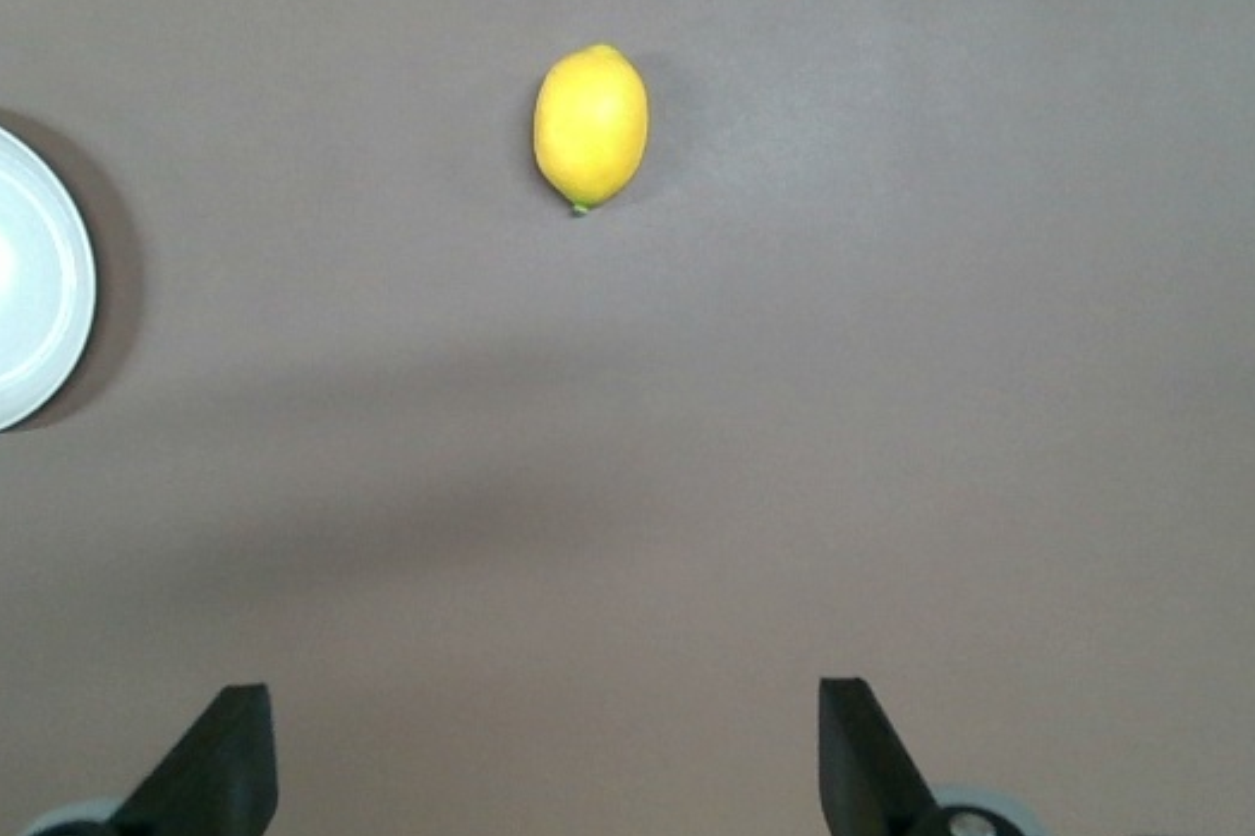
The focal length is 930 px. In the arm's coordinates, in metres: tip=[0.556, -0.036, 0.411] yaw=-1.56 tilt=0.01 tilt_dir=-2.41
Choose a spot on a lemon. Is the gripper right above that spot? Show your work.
Lemon: at (587, 128)
Going straight down, the gripper lands at: (583, 372)
Error right in the image ≈ 0.006 m
Error up in the image ≈ 0.142 m
Image right, in the arm's axes = (cos(yaw), sin(yaw)) = (cos(-1.56), sin(-1.56)) = (0.011, -1.000)
Image up, in the arm's axes = (-sin(yaw), cos(yaw)) = (1.000, 0.011)
Move = error right * image right + error up * image up = 0.006 * (0.011, -1.000) + 0.142 * (1.000, 0.011) = (0.142, -0.004) m
Goal = tip + move = (0.556, -0.036) + (0.142, -0.004) = (0.698, -0.040) m
Distance to move = sqrt(0.142^2 + (-0.004)^2) = 0.142 m
Lined up (within 0.02 m)? 0.142 >= 0.02, so no
